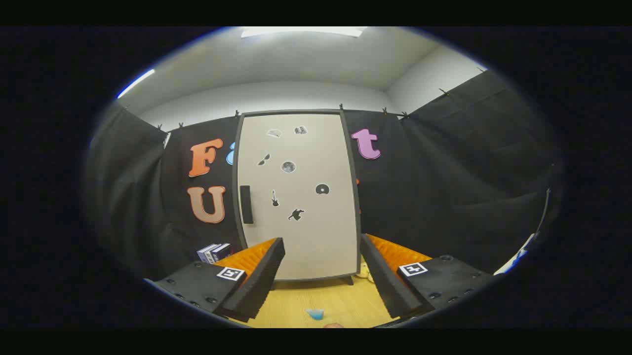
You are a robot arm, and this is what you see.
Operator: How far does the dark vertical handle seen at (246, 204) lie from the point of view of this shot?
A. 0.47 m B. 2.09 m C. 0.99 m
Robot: A
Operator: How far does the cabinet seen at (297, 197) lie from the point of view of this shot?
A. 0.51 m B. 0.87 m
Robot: A
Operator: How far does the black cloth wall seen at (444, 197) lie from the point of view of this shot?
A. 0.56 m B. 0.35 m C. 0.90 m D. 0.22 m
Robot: C
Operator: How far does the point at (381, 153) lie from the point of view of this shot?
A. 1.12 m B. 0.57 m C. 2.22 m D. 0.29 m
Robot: A
